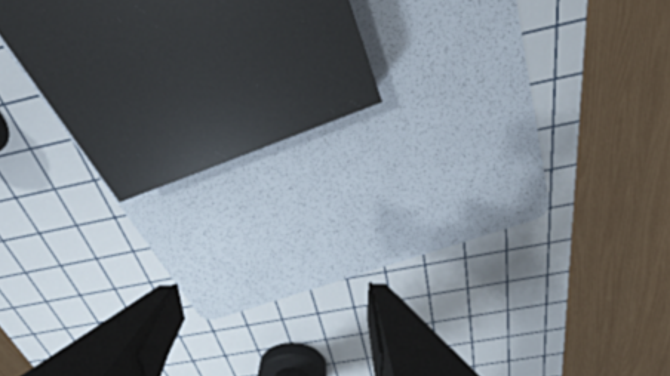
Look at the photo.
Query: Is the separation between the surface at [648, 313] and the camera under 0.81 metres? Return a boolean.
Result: False
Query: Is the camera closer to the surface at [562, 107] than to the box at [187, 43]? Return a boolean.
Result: False
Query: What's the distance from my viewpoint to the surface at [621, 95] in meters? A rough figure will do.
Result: 1.00
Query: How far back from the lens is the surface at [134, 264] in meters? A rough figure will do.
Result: 0.43
